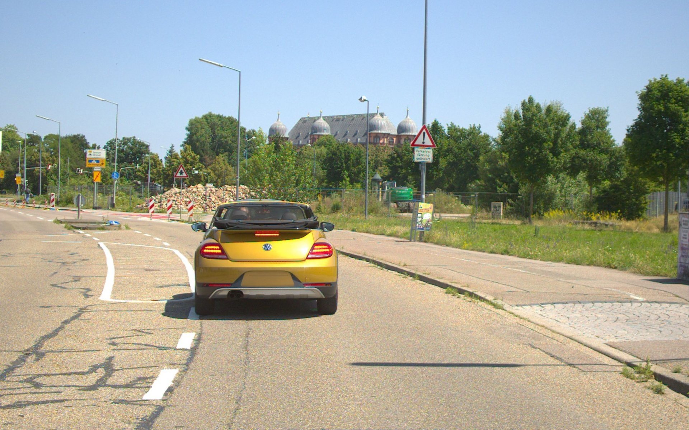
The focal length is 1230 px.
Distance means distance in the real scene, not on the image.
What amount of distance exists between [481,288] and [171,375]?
30.2 feet

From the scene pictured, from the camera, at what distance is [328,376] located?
10433 millimetres

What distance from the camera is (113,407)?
887 cm

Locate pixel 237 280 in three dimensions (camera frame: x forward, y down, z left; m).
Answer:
(14.24, 0.80, 1.22)

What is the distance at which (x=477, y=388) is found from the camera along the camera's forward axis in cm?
994

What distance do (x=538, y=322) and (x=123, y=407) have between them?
7.25 meters

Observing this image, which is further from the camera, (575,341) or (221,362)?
(575,341)

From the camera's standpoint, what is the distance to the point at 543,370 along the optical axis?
36.0 ft

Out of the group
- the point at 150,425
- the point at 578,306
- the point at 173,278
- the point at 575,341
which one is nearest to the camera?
the point at 150,425

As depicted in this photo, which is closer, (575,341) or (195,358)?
(195,358)

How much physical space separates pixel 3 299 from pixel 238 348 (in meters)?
7.13

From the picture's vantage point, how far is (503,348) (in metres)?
12.6

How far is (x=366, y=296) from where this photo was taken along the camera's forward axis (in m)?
18.5

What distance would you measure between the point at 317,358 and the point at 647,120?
150 feet

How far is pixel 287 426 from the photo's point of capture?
27.0ft

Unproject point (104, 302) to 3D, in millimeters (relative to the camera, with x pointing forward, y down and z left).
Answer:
(17496, 1304, 3387)

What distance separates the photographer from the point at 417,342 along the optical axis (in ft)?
43.1

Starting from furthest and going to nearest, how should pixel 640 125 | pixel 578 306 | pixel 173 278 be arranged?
pixel 640 125 > pixel 173 278 > pixel 578 306

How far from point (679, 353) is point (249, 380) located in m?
4.30

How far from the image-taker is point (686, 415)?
344 inches

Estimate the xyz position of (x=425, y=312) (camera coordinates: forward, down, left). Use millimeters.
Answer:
(16269, 1339, -1097)

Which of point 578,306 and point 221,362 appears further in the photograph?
point 578,306

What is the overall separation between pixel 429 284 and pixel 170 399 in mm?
11897
